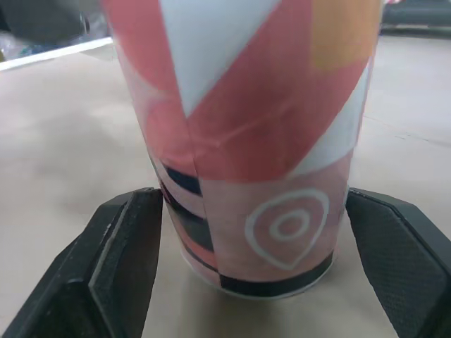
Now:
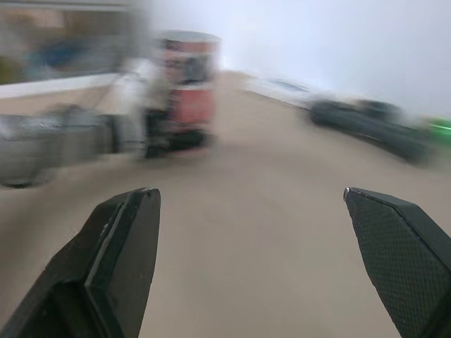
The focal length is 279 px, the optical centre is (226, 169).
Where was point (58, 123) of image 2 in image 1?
moved
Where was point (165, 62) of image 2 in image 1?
out of view
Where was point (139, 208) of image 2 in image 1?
on the gripper
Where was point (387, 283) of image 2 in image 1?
on the gripper
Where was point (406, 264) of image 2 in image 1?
on the gripper
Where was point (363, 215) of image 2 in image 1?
on the gripper
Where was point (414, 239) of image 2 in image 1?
on the gripper
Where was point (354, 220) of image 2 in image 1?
on the gripper
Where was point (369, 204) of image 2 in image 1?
on the gripper
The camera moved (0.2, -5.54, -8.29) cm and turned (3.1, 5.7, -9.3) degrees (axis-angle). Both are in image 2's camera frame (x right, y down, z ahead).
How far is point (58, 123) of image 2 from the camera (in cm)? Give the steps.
Match in image 1: it moved, so can't triangulate
Estimated depth: about 28.7 cm
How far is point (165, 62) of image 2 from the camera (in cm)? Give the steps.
Match in image 1: out of view, so can't triangulate
Estimated depth: about 32.7 cm
